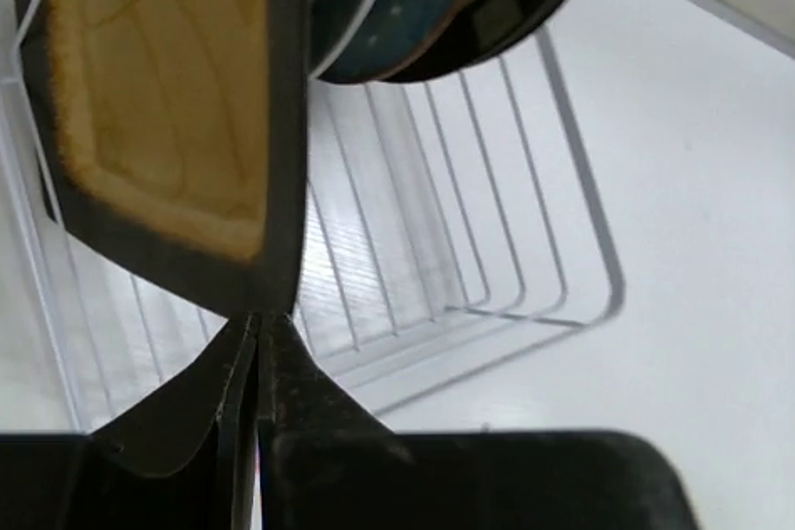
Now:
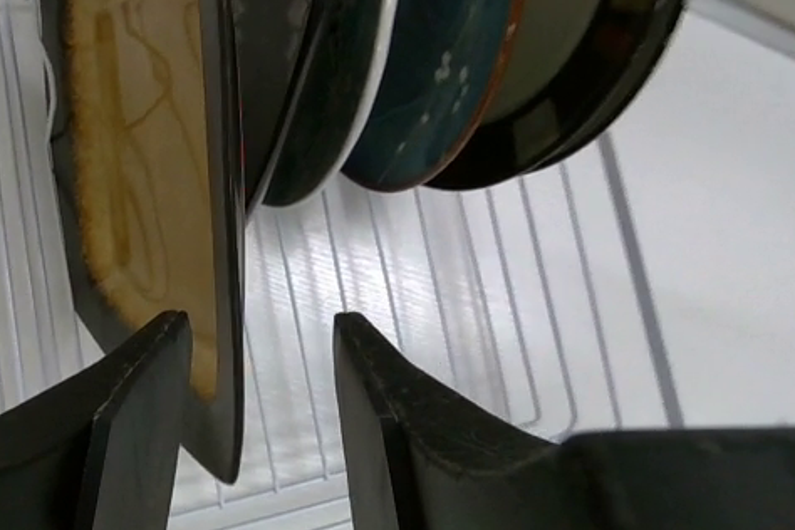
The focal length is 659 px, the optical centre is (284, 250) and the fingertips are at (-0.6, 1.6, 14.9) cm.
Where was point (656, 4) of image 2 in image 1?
out of view
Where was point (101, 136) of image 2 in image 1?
[80, 30]
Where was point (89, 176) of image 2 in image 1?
[67, 72]
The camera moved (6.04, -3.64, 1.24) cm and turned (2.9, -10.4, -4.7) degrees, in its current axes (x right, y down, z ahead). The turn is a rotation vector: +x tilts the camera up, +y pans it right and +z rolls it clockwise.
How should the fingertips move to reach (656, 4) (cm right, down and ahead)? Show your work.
Match in image 1: out of view, so can't triangulate
Depth by eye ≈ 24.6 cm
Right of the camera ≈ 14.1 cm
Down from the camera ≈ -9.3 cm
From the fingertips = (right, down, depth) - fingertips = (14.1, -9.3, 24.6) - (-0.6, 1.6, 14.9) = (14.7, -10.9, 9.7) cm
Between the fingers? no
